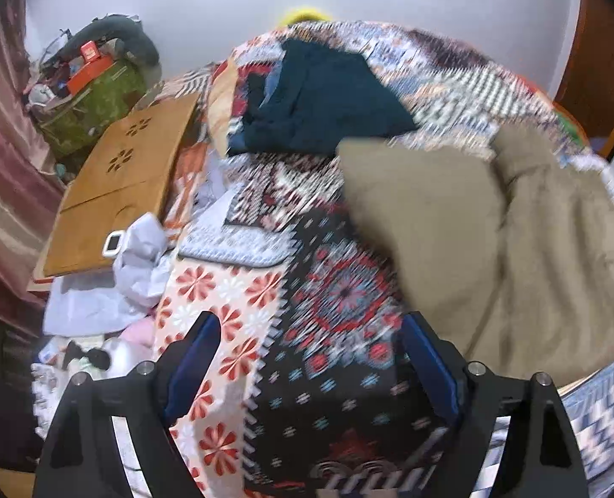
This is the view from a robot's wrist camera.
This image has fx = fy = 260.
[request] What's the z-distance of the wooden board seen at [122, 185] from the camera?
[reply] 413 mm
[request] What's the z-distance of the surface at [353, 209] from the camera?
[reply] 169 mm
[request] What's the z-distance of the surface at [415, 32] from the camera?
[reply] 530 mm
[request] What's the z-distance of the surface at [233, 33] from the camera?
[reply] 1033 mm
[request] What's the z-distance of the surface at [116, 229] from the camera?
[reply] 358 mm
